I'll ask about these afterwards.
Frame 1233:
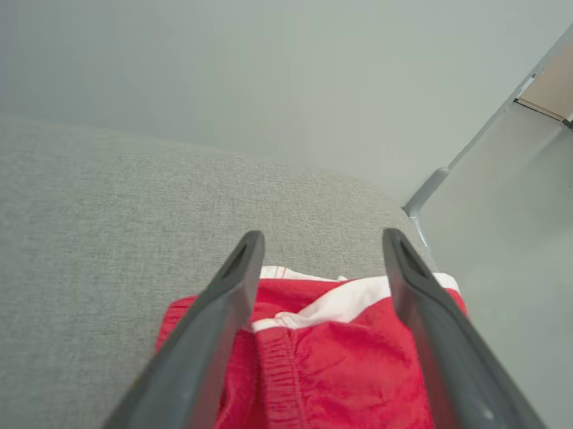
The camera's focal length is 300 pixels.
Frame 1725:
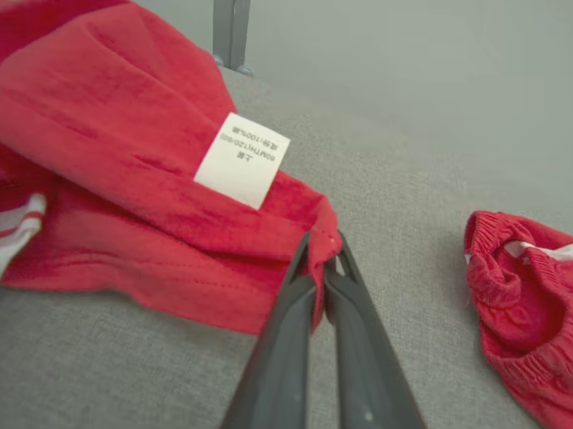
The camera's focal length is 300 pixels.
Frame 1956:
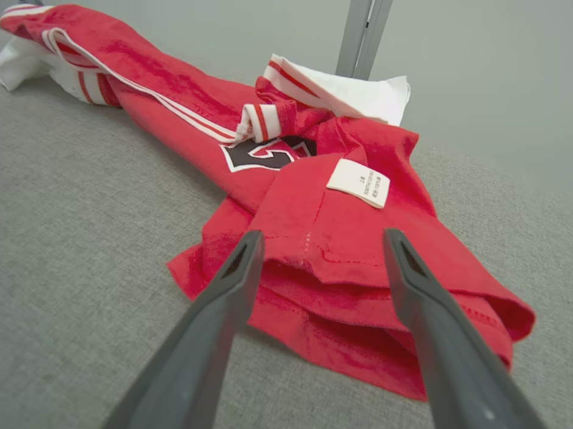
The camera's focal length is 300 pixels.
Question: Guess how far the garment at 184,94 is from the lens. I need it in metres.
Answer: 0.217

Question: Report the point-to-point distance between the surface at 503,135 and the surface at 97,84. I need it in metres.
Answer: 0.629

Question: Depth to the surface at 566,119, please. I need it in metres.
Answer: 0.467

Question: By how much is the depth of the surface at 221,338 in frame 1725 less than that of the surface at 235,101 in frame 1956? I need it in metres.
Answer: 0.067

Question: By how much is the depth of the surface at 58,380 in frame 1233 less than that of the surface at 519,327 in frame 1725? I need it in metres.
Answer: 0.024

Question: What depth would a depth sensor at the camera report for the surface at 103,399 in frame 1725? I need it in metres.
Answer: 0.128

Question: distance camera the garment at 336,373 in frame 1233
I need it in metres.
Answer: 0.139

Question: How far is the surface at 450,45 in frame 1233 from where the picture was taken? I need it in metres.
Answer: 0.505

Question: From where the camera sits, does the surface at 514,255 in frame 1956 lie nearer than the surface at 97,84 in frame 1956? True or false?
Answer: True

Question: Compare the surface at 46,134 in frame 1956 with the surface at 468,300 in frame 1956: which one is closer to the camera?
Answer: surface at 468,300 in frame 1956

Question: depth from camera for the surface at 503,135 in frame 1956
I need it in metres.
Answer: 0.530

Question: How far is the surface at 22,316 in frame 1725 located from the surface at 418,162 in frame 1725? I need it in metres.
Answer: 0.318

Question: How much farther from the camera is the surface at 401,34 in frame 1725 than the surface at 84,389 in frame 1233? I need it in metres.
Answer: 0.369

